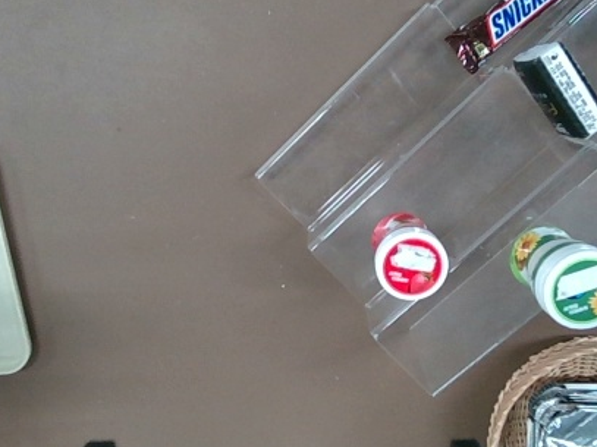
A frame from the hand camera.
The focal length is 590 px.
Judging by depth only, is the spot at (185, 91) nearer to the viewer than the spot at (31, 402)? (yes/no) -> yes
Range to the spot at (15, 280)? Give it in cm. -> 62.5 centimeters
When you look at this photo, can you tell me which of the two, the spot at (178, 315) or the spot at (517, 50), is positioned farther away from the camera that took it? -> the spot at (178, 315)
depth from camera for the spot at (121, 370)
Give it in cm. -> 64.3 centimeters
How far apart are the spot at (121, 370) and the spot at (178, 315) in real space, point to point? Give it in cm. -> 9.3 centimeters
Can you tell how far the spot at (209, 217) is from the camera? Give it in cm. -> 59.6 centimeters
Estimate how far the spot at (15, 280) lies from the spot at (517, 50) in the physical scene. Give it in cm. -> 54.8 centimeters
